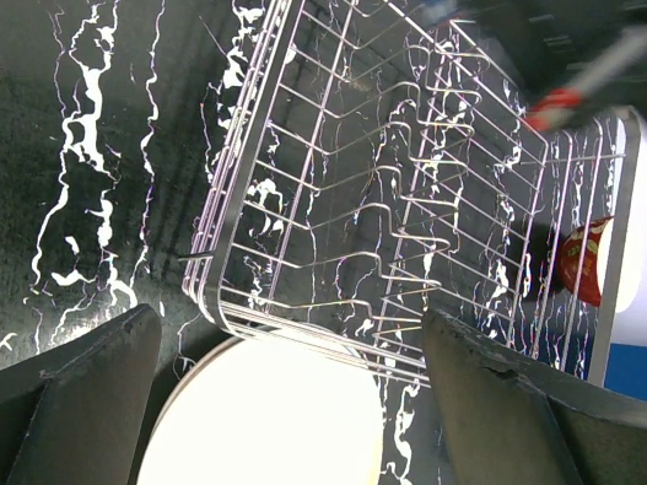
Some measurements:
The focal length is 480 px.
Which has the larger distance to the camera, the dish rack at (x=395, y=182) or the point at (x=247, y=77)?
dish rack at (x=395, y=182)
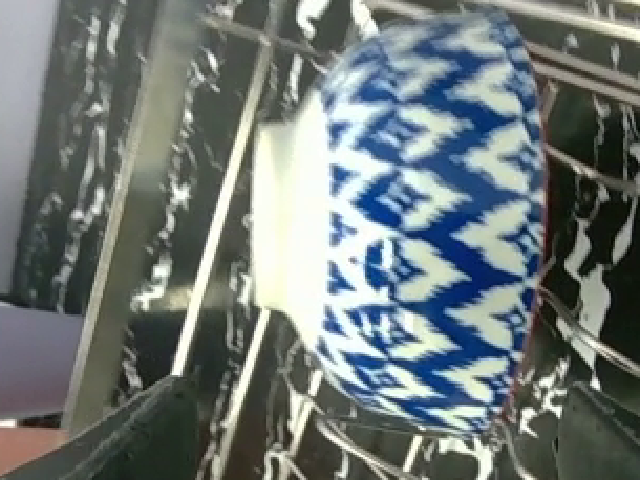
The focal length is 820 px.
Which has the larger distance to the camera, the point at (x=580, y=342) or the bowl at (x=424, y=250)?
point at (x=580, y=342)
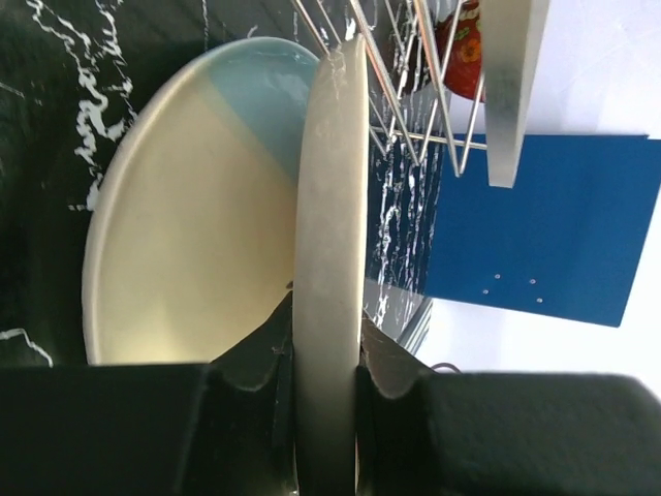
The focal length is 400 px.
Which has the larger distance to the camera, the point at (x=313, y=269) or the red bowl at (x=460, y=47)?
red bowl at (x=460, y=47)
